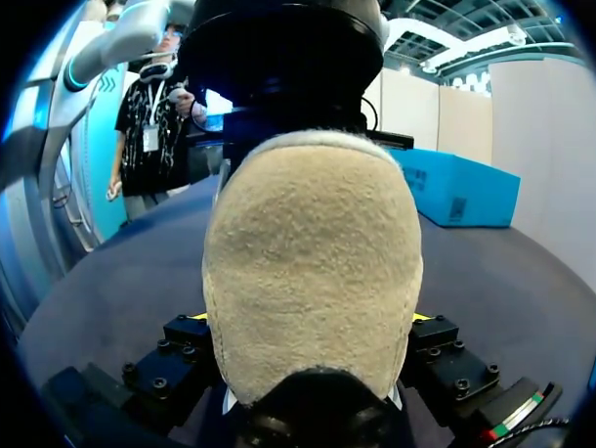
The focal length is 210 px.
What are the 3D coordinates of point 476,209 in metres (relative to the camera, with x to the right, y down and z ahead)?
(0.372, -0.034, 0.311)

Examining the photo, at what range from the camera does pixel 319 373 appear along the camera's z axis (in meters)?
0.047

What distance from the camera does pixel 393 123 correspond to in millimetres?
1881

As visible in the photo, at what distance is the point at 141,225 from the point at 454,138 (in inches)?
100.17

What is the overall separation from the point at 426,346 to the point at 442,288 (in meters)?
0.155

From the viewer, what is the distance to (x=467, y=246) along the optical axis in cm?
25.6

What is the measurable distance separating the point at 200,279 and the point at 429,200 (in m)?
0.422

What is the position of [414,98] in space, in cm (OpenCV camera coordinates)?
(129.3, -145.4, 174.3)

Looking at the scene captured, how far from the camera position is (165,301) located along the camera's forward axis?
0.159m

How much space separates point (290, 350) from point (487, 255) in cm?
34.8

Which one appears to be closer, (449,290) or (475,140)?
(449,290)

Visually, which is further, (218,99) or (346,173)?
(218,99)

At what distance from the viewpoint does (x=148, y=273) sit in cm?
19.6

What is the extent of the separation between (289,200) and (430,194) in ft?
1.348

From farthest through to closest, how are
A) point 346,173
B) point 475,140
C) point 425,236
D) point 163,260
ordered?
point 475,140 → point 425,236 → point 163,260 → point 346,173

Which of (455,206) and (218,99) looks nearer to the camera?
(455,206)

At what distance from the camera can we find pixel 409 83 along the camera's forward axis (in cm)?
167.6

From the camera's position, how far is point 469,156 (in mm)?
1416

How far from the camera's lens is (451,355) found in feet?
0.160

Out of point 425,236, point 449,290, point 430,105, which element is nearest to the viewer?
point 449,290

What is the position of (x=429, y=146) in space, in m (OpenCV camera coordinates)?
(1.540, -0.945, 1.958)

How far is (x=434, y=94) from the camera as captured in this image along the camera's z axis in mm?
1694

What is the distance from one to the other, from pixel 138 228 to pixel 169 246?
5.68 inches
